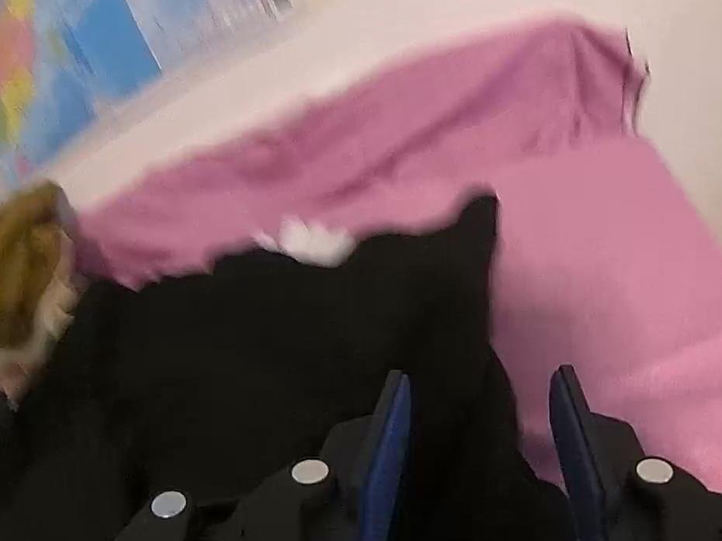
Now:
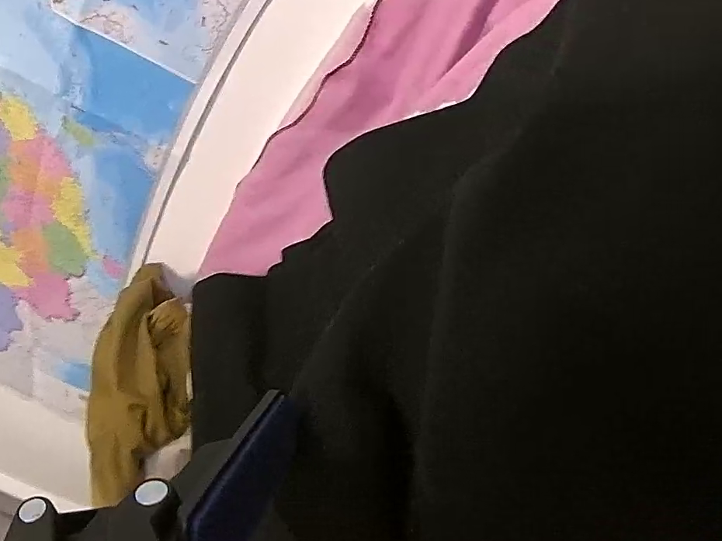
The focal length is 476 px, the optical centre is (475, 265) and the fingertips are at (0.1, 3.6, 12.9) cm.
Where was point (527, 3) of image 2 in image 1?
[426, 182]
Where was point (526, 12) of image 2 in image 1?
[418, 194]
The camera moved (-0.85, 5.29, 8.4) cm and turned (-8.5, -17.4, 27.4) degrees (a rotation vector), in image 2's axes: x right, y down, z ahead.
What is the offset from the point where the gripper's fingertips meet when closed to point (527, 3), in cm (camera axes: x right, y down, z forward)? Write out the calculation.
Same point in image 1: (426, 182)
Lens distortion: too large to triangulate
Estimated depth ≈ 26.0 cm
Right of the camera ≈ 3.2 cm
Down from the camera ≈ -16.1 cm
From the fingertips = (right, down, depth) - fingertips = (3.2, -16.1, 26.0) - (0.1, 3.6, 12.9) = (3.1, -19.7, 13.1) cm
Between the fingers? no
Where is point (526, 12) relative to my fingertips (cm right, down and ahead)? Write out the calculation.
Same point in image 1: (418, 194)
Lens distortion: too large to triangulate
Estimated depth ≈ 25.8 cm
Right of the camera ≈ 3.1 cm
Down from the camera ≈ -15.3 cm
From the fingertips = (right, down, depth) - fingertips = (3.1, -15.3, 25.8) - (0.1, 3.6, 12.9) = (3.0, -18.9, 12.9) cm
Between the fingers? no
